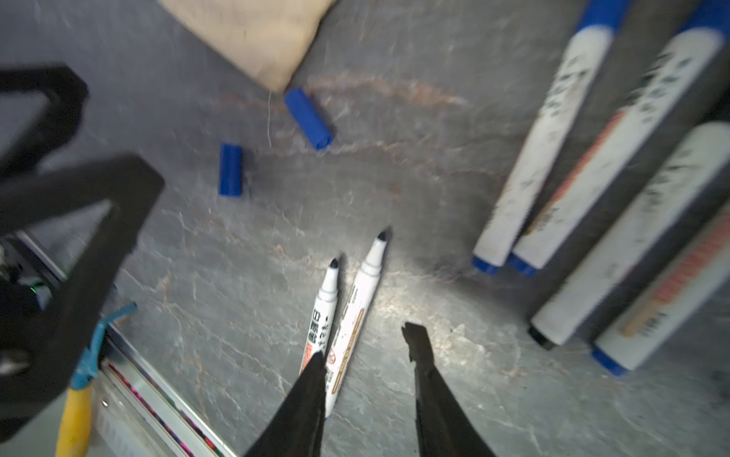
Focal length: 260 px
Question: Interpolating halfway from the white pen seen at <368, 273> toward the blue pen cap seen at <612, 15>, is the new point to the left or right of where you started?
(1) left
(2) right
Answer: 2

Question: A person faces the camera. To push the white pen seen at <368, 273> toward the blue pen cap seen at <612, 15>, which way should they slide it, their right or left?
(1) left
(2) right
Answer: 1

